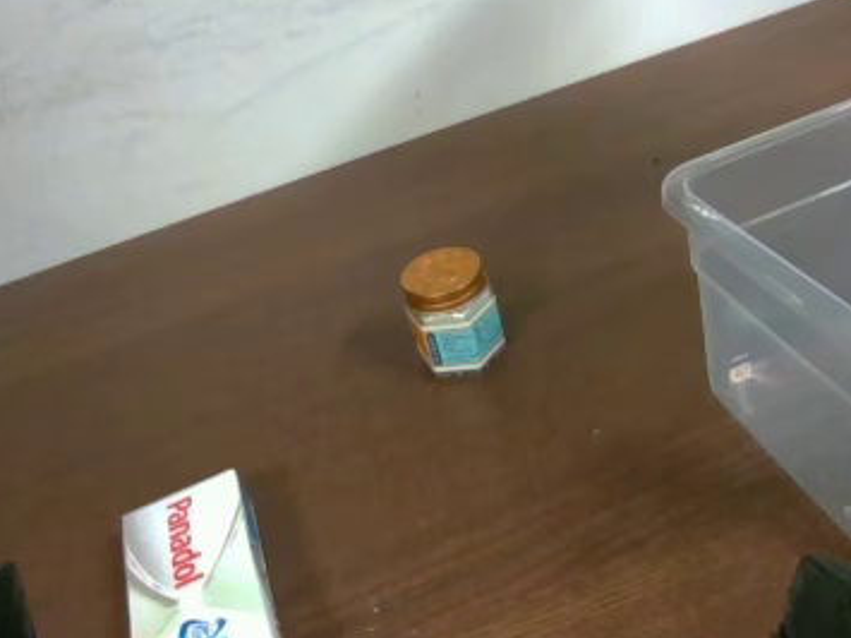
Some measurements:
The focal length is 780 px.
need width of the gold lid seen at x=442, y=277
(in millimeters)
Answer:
About 38 mm, judging by the image.
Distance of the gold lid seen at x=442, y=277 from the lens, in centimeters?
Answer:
36.8 cm from the camera.
